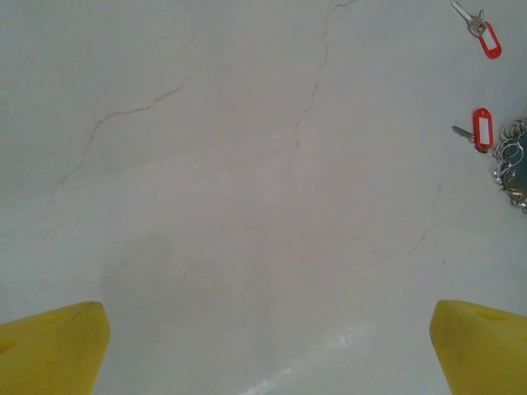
### How far away is the red-tagged key located at 483,135 from the hand's fingertips?
roughly 37.9 cm

